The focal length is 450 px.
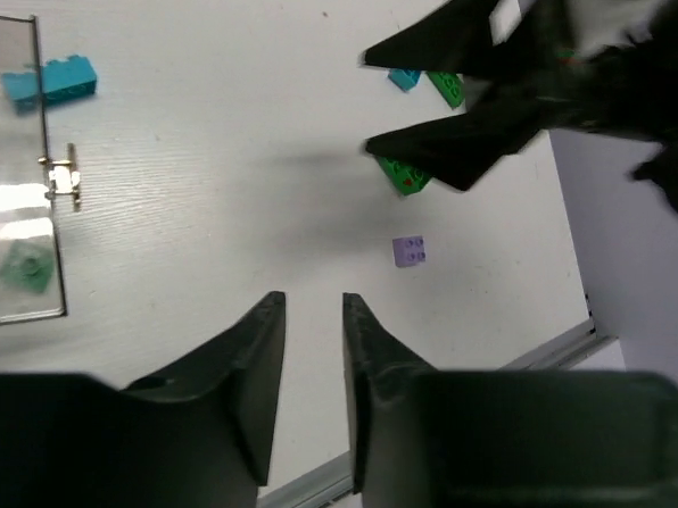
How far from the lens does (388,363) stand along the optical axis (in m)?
0.087

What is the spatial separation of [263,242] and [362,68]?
0.824 feet

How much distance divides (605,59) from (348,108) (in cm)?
30.1

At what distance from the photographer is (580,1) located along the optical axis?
0.812 ft

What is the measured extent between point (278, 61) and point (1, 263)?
320 millimetres

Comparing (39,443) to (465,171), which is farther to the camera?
(465,171)

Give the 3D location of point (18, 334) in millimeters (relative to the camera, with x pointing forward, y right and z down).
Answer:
(333, -245, 62)

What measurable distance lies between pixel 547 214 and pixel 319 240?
16.51 inches

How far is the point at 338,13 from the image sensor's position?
1.715ft

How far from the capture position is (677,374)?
0.714 m

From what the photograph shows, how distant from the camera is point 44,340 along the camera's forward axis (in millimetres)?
341

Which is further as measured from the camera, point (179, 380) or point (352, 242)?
point (352, 242)

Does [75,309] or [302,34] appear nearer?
[75,309]

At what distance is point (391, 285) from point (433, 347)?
9.9cm

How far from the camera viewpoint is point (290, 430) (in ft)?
1.457

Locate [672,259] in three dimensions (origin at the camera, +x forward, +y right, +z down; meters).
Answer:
(0.678, 0.504, 0.009)

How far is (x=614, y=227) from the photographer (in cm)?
72.9

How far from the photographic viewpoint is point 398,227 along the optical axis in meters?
0.541

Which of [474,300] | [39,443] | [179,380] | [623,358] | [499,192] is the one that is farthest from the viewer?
[623,358]

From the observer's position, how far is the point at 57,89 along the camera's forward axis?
1.097 ft

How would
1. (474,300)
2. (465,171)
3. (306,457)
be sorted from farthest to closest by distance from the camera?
(474,300) > (306,457) > (465,171)

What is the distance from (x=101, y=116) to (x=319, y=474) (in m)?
0.399

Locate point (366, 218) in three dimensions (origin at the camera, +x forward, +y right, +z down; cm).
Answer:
(51.7, 3.2, -4.1)
